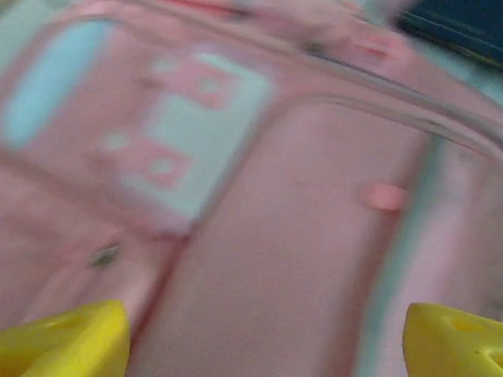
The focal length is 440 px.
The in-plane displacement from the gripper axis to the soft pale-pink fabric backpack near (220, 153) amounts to 2.5 cm left and 3.6 cm down.
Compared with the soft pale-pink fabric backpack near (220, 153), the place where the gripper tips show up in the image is lower.
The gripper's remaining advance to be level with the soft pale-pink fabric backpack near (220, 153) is 16.5 cm.
